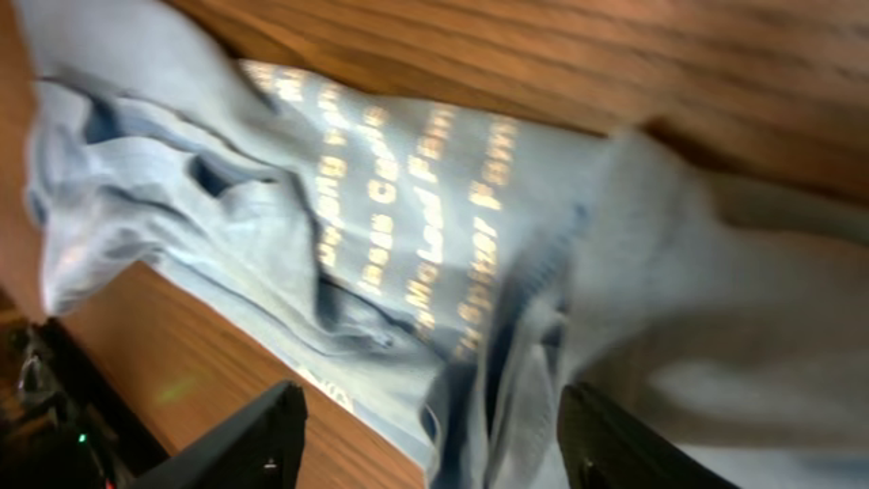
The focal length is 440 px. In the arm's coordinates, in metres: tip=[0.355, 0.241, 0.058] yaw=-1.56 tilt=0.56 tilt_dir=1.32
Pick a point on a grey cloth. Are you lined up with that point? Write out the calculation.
Grey cloth: pixel (466, 257)
Where the gripper would land: (509, 323)
Error right in the image: about -0.020 m
Error up in the image: about 0.014 m
Image right, in the arm's axes = (cos(yaw), sin(yaw)) = (cos(-1.56), sin(-1.56)) = (0.011, -1.000)
Image up, in the arm's axes = (-sin(yaw), cos(yaw)) = (1.000, 0.011)
Move = error right * image right + error up * image up = -0.020 * (0.011, -1.000) + 0.014 * (1.000, 0.011) = (0.014, 0.020) m
New position = tip + move = (0.355, 0.241) + (0.014, 0.020) = (0.369, 0.261) m
Length of the move = sqrt(0.014^2 + 0.020^2) = 0.024 m
Lined up (within 0.02 m)? 0.024 >= 0.02, so no
